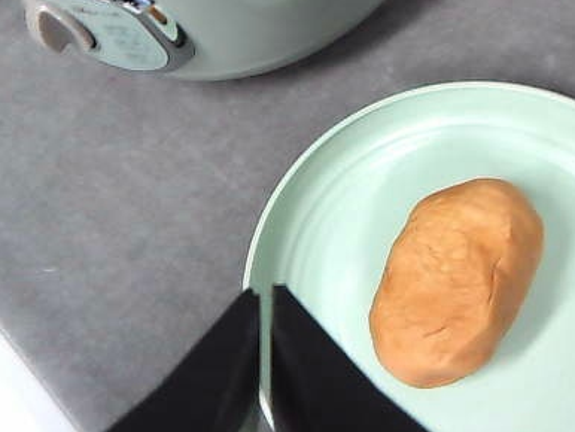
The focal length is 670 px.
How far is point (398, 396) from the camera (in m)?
0.30
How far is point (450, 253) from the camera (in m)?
0.26
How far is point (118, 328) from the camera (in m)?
0.36
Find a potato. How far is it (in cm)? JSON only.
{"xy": [467, 251], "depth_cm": 26.2}
